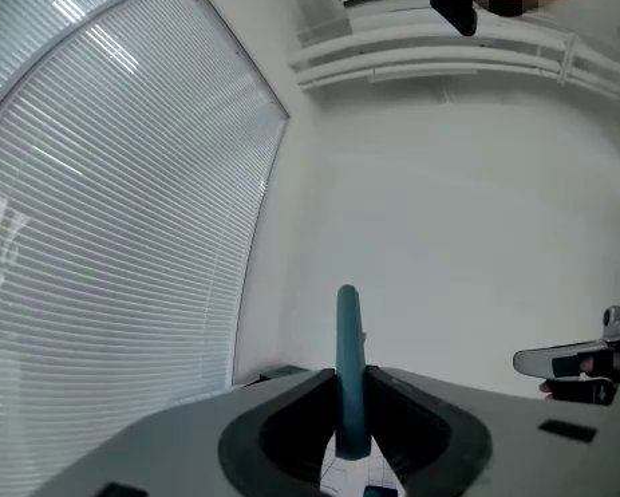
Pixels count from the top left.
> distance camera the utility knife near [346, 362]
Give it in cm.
~9.6cm
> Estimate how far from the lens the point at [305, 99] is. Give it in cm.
~141.6cm
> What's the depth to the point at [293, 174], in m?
~1.286m
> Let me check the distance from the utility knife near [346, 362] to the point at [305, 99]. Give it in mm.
~1792mm
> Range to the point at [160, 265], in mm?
~620mm
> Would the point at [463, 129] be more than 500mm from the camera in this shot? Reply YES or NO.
YES
